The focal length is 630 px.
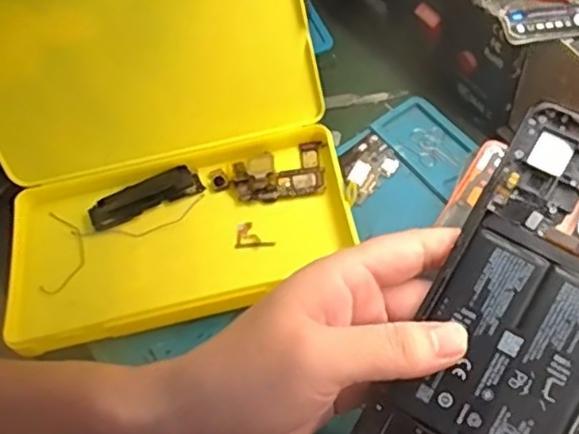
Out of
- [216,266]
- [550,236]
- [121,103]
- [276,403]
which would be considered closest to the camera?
[276,403]

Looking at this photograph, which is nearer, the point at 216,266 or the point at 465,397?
the point at 465,397

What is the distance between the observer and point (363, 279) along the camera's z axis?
252 mm

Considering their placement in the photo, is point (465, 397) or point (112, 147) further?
point (112, 147)

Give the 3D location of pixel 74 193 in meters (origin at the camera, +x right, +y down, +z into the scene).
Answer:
(-0.131, -0.014, 0.409)

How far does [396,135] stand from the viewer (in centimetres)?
39.6

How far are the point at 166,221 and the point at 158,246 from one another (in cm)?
1.7

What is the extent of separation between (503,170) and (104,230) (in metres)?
0.239

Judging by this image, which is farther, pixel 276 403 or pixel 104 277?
pixel 104 277

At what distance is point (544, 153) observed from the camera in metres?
0.253

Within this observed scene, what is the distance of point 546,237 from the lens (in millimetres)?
243

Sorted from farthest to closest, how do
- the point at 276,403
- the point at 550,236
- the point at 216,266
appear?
the point at 216,266 → the point at 550,236 → the point at 276,403

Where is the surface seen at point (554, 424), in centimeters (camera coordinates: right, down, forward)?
(10.0, 7.8, 22.6)

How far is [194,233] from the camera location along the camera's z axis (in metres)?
0.380

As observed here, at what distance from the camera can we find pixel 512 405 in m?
0.233

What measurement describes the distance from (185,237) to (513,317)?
8.06 inches

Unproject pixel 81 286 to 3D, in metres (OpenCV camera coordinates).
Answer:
(-0.117, 0.040, 0.374)

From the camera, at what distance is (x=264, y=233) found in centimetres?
37.2

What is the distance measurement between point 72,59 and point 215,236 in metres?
0.129

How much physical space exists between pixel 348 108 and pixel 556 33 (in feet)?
0.486

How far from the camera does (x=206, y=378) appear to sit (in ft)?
0.766

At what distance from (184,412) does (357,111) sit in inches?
9.73

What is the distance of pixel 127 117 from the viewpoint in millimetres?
422
